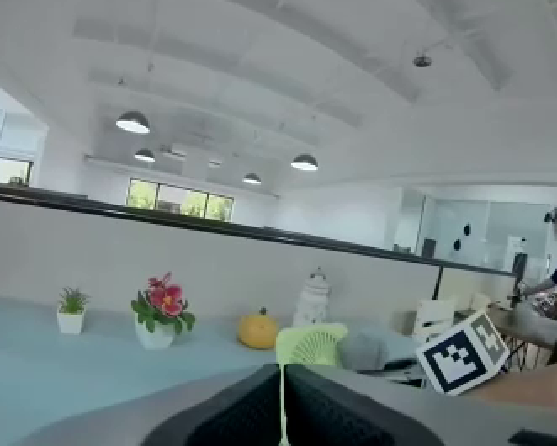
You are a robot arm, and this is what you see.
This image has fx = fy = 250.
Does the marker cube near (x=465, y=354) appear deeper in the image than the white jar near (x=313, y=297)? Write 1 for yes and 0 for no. 0
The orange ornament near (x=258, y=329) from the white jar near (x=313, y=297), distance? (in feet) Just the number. 0.5
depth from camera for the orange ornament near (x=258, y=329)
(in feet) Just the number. 1.7
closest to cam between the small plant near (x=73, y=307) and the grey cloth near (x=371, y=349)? grey cloth
